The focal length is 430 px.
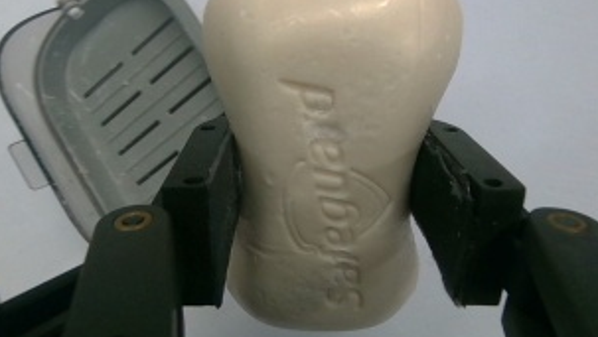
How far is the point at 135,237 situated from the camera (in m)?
0.071

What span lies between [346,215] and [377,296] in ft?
0.077

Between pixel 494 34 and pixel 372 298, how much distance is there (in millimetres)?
181

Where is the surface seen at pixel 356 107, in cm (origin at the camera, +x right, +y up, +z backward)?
(1.1, 1.2, -8.5)

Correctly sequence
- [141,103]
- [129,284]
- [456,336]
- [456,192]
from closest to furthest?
[129,284] → [456,192] → [141,103] → [456,336]

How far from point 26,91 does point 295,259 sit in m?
0.146

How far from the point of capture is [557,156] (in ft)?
0.709

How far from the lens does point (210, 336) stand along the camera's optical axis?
0.207 m

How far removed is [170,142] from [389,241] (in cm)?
11.6

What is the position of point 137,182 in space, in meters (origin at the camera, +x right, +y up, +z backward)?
(-0.071, -0.006, -0.186)

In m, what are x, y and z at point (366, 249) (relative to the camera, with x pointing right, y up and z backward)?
(0.015, -0.018, -0.098)

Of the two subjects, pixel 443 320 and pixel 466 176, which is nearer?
pixel 466 176

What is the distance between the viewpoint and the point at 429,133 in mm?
101

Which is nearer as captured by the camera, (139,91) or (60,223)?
(139,91)

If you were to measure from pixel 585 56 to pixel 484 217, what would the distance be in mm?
199

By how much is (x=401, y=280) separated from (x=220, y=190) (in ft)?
0.170

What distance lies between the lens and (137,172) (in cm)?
18.7

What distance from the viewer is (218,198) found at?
0.084 m

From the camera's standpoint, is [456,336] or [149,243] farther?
[456,336]

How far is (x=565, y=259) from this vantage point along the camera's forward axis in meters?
0.065

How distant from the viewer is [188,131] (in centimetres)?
18.1

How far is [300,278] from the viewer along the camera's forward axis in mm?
100

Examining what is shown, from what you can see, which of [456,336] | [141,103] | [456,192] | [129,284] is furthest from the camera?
[456,336]
